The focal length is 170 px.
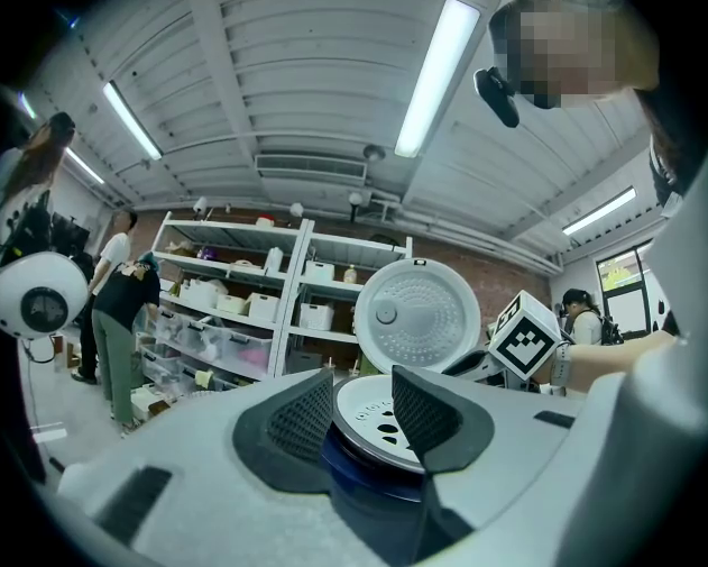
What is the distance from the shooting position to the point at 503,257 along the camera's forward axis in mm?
2271

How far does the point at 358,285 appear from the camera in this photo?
140.3 centimetres

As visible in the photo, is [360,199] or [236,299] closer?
[236,299]

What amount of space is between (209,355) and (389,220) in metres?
2.390

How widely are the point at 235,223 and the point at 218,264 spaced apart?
0.436m

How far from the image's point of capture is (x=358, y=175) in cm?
161.7

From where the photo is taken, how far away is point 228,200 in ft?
6.981

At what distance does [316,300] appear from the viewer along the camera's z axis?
1.918 meters

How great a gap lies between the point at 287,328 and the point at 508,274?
3.438 meters

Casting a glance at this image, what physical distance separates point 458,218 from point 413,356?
8.890ft

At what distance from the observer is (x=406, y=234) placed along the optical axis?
229.6 cm

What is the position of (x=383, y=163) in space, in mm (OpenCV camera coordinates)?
(317, -1354, 1660)

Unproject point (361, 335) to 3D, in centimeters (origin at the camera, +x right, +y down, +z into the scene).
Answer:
(1.6, 10.7, 34.1)

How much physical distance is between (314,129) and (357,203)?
0.906 metres

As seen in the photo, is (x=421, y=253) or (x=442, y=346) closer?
(x=442, y=346)

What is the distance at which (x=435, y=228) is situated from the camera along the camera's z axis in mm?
2055

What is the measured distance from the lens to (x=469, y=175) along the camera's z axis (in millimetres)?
1524

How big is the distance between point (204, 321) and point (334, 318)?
125.5 centimetres

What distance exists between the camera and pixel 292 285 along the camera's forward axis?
1.359 meters

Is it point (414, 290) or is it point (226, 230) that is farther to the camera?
point (226, 230)

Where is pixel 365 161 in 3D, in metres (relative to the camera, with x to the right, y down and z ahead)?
(0.117, -1.393, 1.683)

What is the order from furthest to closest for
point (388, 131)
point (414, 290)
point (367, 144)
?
point (367, 144) > point (388, 131) > point (414, 290)

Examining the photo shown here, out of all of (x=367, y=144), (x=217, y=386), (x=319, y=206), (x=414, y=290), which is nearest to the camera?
(x=414, y=290)
